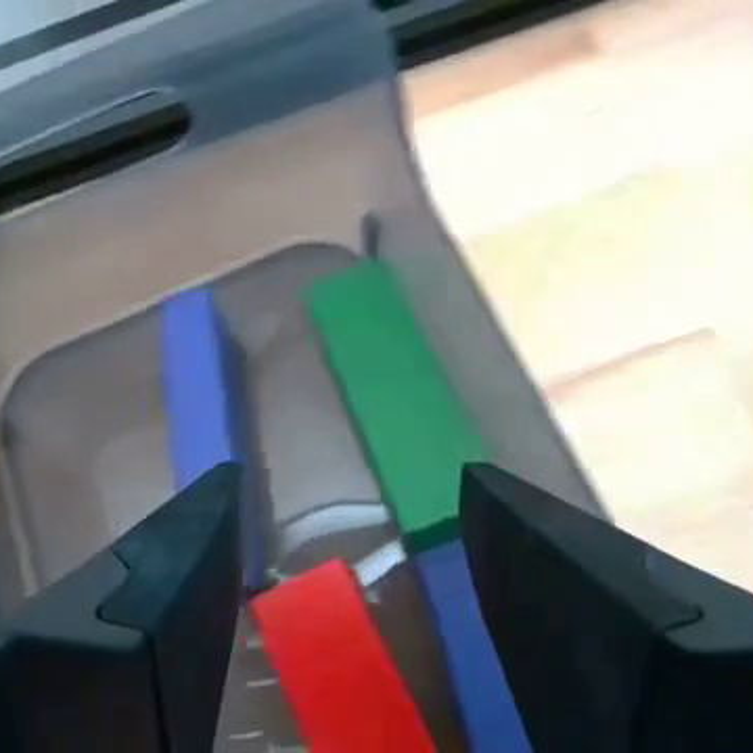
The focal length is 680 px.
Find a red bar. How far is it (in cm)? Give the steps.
Position in the image: (331, 659)
Opposite edges: (287, 699), (388, 653)
Size in pixels = √((388 − 287)² + (699 − 653)²) = 111 px
Real size ≈ 2.4 cm
Distance from the camera = focal length × real size / size in pixels = 680 × 2.4 / 111 = 14.7 cm
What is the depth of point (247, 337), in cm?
19.8
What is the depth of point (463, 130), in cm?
21.2
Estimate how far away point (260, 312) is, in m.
0.20
